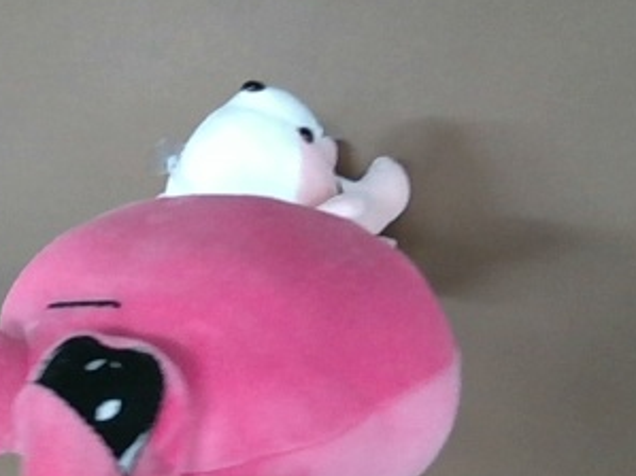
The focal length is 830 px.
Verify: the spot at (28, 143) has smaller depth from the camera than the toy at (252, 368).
no
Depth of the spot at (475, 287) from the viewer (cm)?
58.7 centimeters
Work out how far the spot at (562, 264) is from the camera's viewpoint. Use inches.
21.9 inches
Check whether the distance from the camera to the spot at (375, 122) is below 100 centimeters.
yes
